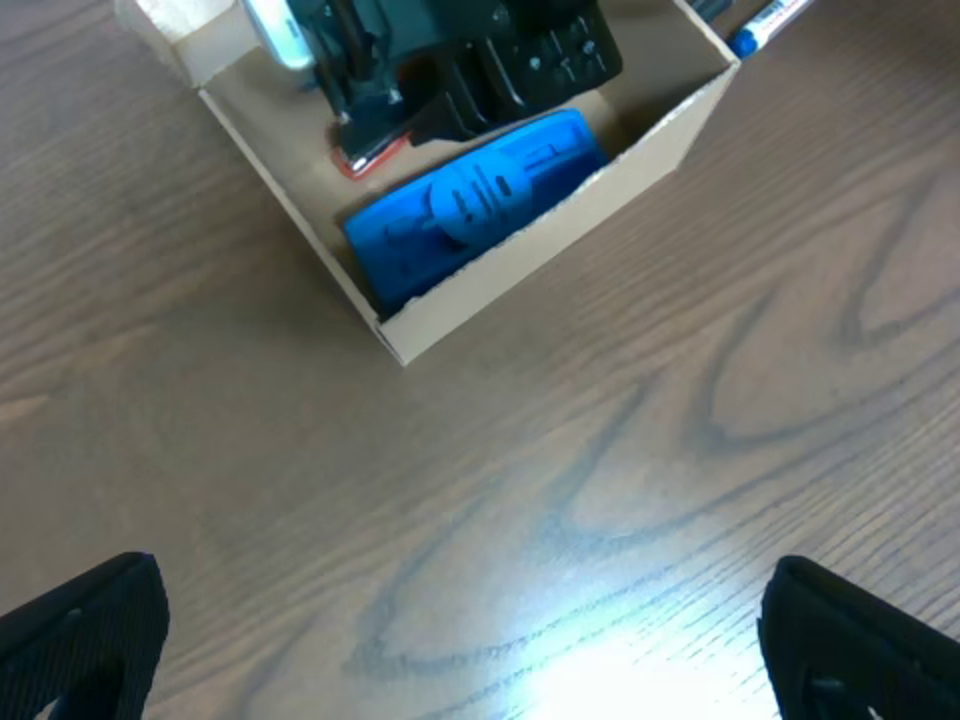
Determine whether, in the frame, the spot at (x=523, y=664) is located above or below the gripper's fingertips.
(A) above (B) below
(B) below
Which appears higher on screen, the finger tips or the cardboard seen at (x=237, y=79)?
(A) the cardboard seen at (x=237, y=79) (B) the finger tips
(A) the cardboard seen at (x=237, y=79)
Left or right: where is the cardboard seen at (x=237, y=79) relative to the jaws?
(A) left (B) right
(A) left
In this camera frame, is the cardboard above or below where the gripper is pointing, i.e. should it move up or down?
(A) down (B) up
(B) up
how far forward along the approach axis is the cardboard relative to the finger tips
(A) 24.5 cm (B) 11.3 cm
(A) 24.5 cm
